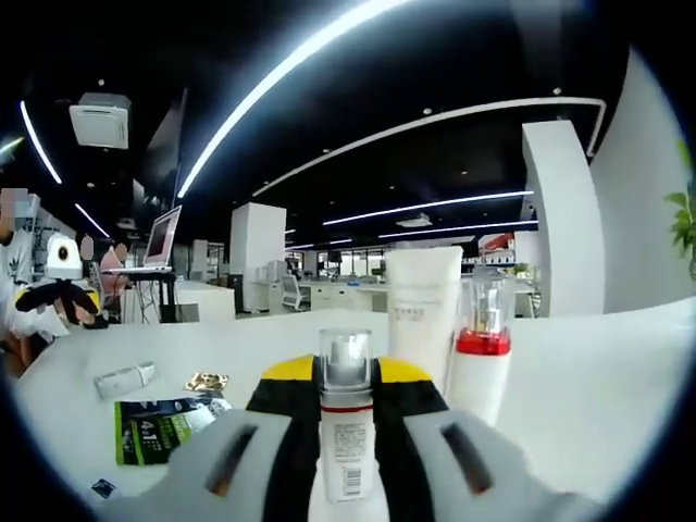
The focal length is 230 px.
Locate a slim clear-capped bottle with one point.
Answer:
(348, 430)

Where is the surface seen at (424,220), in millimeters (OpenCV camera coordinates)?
(1715, -871, 4777)

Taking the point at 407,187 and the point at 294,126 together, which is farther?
the point at 407,187

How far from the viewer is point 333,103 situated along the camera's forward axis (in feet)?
6.993

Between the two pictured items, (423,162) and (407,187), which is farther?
(407,187)

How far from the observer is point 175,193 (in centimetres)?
81.2

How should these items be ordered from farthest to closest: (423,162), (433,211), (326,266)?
(326,266) > (433,211) > (423,162)

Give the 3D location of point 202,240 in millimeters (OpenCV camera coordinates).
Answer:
(-3649, -482, 4990)

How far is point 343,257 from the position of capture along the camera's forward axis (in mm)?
5109

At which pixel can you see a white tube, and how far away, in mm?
(422, 309), 142 mm

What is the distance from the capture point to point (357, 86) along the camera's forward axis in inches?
72.94

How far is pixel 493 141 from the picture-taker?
230.4 cm

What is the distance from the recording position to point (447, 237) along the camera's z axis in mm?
4733

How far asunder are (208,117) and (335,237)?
3.765m

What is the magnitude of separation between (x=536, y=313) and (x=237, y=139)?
4.531 metres

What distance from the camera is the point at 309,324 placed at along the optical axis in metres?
0.766

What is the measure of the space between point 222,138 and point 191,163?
126.2cm

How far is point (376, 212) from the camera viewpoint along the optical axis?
4871 mm

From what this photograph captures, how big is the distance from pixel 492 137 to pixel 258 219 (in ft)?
15.333
